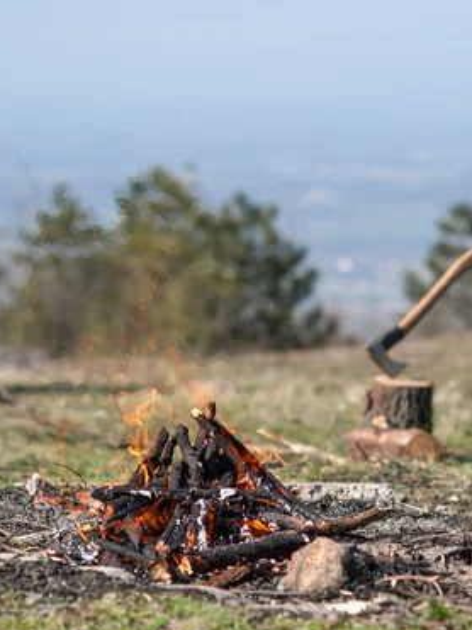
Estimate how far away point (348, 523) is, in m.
5.47
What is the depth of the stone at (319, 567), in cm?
494.9
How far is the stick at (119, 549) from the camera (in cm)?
526.6
